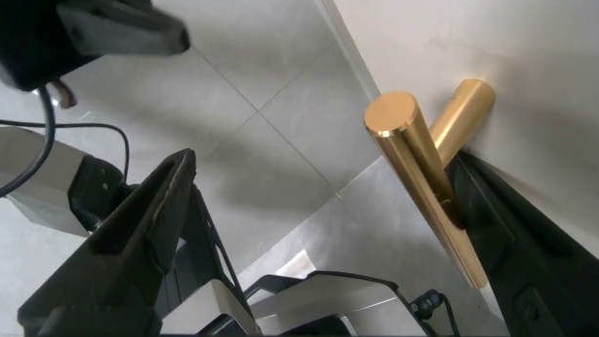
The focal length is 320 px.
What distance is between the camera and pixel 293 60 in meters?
0.582

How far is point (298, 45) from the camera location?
1.857 feet

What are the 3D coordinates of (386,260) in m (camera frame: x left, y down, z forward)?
(-0.211, 0.223, 0.770)

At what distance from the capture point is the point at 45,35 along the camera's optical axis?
0.584 ft

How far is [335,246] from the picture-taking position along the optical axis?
34.33 inches

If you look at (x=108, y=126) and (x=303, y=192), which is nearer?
(x=108, y=126)

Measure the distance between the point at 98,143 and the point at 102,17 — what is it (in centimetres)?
47.5

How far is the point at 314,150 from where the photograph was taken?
75.2 centimetres

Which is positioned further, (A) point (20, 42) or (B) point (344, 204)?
(B) point (344, 204)

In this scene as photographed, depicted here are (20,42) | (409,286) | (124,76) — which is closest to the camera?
(20,42)

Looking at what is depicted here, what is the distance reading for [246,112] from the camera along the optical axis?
62.6 centimetres

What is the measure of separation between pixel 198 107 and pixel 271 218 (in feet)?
1.287

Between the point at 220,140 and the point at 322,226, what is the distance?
0.419 meters

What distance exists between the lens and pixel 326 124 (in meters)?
0.711

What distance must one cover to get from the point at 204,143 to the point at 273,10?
0.288 metres

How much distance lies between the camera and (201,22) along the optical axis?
1.622ft

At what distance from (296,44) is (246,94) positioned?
13.0 centimetres

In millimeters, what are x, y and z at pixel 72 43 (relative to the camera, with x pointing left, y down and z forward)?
(133, -73, 184)

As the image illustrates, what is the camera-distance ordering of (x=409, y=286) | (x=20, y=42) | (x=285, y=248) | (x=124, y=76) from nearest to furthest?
1. (x=20, y=42)
2. (x=124, y=76)
3. (x=409, y=286)
4. (x=285, y=248)

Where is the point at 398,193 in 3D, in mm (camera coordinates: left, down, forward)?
(-257, 64, 830)

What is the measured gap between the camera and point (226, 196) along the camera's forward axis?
0.764 meters

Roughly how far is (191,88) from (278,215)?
1.419ft

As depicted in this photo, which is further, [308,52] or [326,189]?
[326,189]
